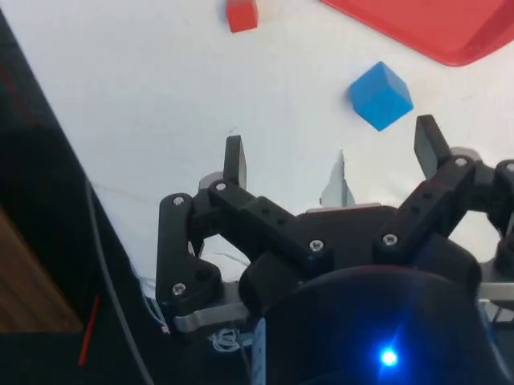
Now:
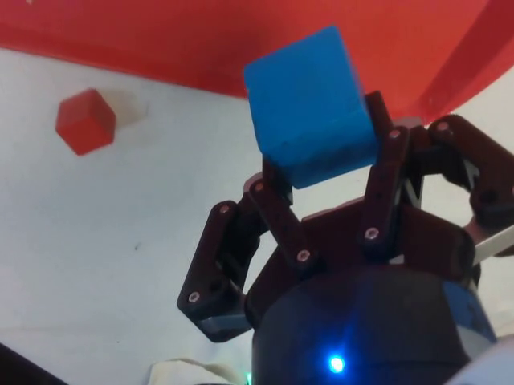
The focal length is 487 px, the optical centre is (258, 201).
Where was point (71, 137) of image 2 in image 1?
[232, 16]
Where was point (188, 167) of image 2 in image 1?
[290, 68]
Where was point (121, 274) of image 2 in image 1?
[212, 155]
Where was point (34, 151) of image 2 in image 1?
[194, 30]
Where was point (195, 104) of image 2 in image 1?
[312, 16]
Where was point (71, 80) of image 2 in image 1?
out of view
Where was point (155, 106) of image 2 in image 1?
[285, 12]
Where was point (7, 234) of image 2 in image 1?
[148, 97]
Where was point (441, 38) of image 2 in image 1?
[486, 0]
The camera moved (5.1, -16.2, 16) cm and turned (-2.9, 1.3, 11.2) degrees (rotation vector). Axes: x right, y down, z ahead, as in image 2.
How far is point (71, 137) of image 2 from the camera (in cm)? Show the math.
Match in image 1: (232, 16)
Lens distortion: small
Without the rotation = (232, 16) rotated by (2.9, -1.3, -11.2) degrees = (182, -3)
Shift in y = -3 - 137 = -140 px
Pixels from centre = -3 - 201 = -204 px
Depth = (focal length * move down - pixels from centre * move ahead) / shift = (487 * (-16.2) - (-204) * 16) / (-140) = (-7889.4 - (-3264)) / (-140) = -4625.4 / (-140) = 33.0 cm
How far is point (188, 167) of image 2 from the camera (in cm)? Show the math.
Match in image 1: (290, 68)
Lens distortion: small
Without the rotation = (290, 68) rotated by (2.9, -1.3, -11.2) degrees = (250, 39)
Shift in y = 39 - 167 = -128 px
Pixels from centre = 39 - 201 = -162 px
Depth = (focal length * move down - pixels from centre * move ahead) / shift = (487 * (-16.2) - (-162) * 16) / (-128) = (-7889.4 - (-2592)) / (-128) = -5297.4 / (-128) = 41.4 cm
